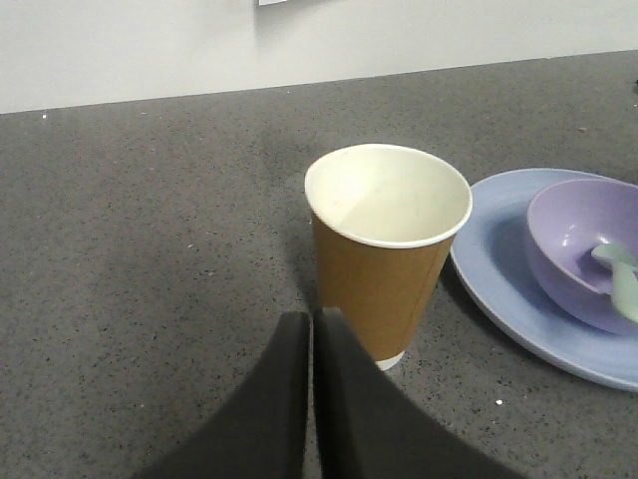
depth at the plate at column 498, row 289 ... 354 mm
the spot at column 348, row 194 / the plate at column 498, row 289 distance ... 143 mm
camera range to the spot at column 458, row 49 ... 668 mm
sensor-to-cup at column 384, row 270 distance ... 246 mm
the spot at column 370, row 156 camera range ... 291 mm
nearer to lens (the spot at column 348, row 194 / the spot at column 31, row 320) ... the spot at column 348, row 194
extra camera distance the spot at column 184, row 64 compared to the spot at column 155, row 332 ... 256 mm
